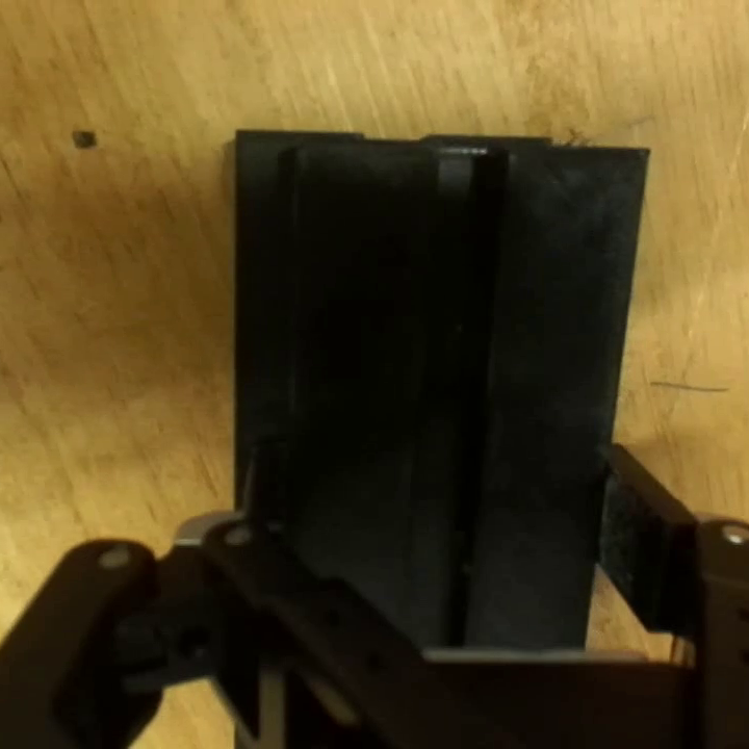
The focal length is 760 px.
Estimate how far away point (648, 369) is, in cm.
18.0
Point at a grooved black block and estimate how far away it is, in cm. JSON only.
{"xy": [435, 251], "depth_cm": 13.9}
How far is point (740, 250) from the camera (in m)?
0.175
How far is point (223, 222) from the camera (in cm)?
16.7
